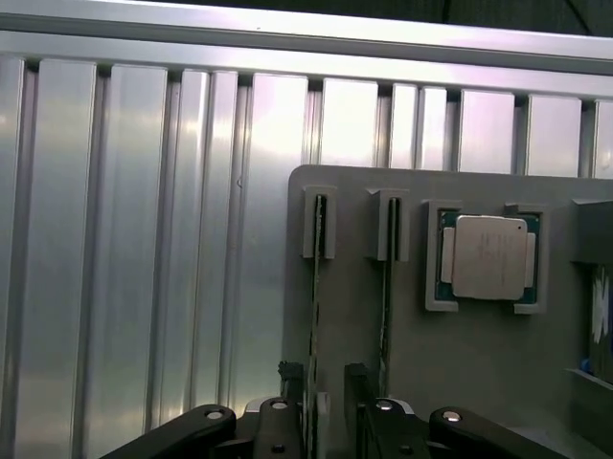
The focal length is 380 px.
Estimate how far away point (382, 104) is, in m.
0.218
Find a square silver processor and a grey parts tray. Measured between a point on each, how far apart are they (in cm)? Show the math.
Square silver processor: pixel (490, 244), depth ~ 19.3 cm
Grey parts tray: pixel (492, 358), depth ~ 20.6 cm
Gap in the image plane ~ 6.4 cm
Depth gap = 20.6 - 19.3 = 1.3 cm
Distance = sqrt(gap in the image plane**2 + depth gap**2) = sqrt(6.4**2 + 1.3**2) = 6.5 cm
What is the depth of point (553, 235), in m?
0.208
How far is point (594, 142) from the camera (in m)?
0.218
